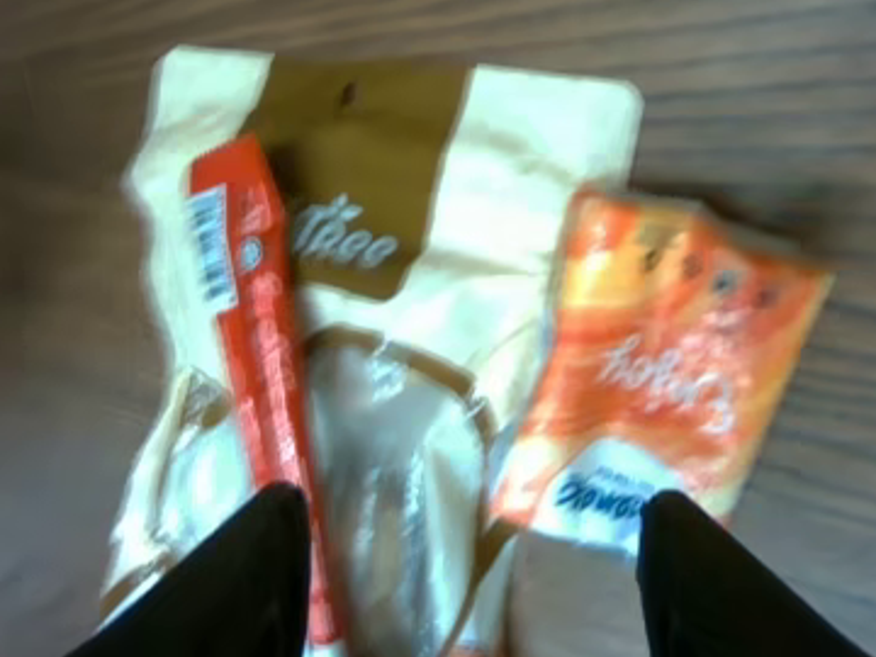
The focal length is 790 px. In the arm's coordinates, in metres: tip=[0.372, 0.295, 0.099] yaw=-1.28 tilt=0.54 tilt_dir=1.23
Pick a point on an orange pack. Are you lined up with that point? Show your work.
Orange pack: at (687, 298)
Where the gripper would land: (638, 373)
Gap right in the picture ≈ 0.009 m
Gap up in the picture ≈ 0.015 m
Picture right, in the arm's axes = (cos(yaw), sin(yaw)) = (cos(-1.28), sin(-1.28)) = (0.287, -0.958)
Picture up, in the arm's axes = (-sin(yaw), cos(yaw)) = (0.958, 0.287)
Move = gap right × picture right + gap up × picture up = 0.009 × (0.287, -0.958) + 0.015 × (0.958, 0.287) = (0.017, -0.004) m
Target = tip + move = (0.372, 0.295) + (0.017, -0.004) = (0.389, 0.291) m
Length of the move = √(0.017² + (-0.004)²) = 0.017 m
Lined up (within 0.02 m)? 0.017 < 0.02, so yes
